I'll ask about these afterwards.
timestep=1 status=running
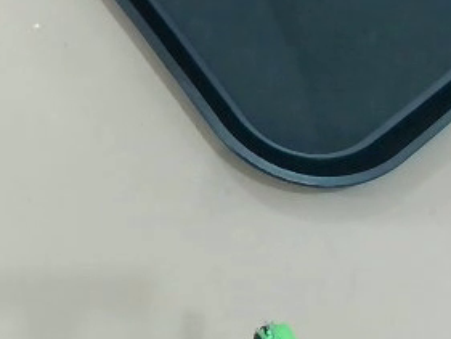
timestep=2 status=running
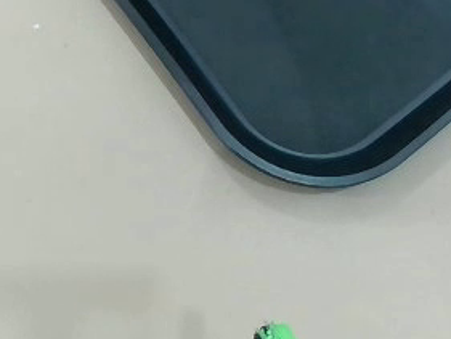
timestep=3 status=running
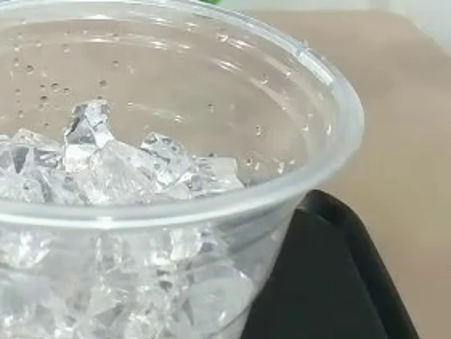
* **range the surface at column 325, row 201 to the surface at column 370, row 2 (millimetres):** 1299
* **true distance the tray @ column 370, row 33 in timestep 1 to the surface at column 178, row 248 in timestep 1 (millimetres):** 132
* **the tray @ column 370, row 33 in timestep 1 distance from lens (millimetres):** 263
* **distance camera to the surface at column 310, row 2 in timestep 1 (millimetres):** 262
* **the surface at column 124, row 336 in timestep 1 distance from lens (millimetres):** 238
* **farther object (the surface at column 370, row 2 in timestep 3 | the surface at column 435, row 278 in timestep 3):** surface at column 370, row 2 in timestep 3
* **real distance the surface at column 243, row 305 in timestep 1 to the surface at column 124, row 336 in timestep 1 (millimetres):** 52
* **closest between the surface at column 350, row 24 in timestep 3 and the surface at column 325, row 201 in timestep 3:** surface at column 325, row 201 in timestep 3
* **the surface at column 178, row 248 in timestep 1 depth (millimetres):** 246
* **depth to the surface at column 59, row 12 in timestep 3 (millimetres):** 125
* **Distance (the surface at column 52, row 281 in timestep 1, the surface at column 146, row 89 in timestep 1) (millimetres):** 94
